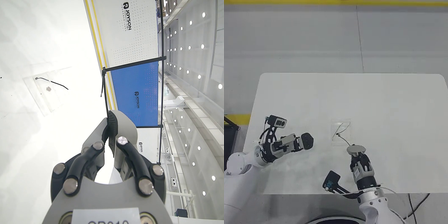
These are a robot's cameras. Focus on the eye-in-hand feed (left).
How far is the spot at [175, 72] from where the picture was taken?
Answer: It's roughly 5.57 m from the lens.
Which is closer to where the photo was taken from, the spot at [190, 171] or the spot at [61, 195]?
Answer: Looks like the spot at [61, 195].
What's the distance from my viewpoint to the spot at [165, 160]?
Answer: Its depth is about 4.78 m.
